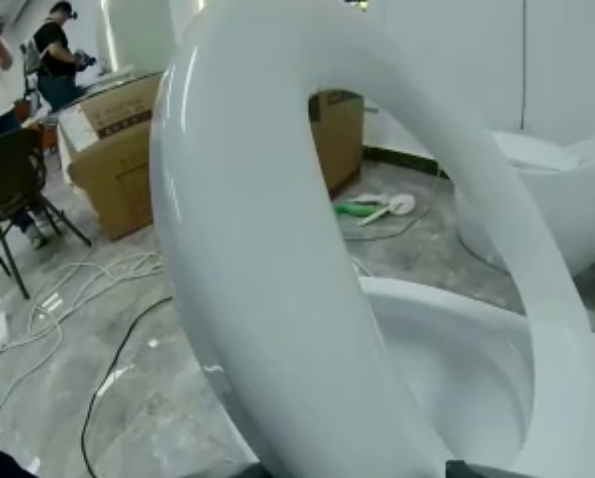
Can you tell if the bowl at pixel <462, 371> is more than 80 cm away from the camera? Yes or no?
no
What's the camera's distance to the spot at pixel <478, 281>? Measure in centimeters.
96.9 cm.
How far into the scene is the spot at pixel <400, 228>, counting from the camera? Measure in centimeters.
Maybe 130.8 cm.
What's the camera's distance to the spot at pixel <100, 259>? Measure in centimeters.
It's 137.4 cm away.
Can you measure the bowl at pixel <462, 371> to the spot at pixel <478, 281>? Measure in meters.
0.714 m or so.
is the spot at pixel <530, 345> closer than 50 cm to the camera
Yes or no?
yes
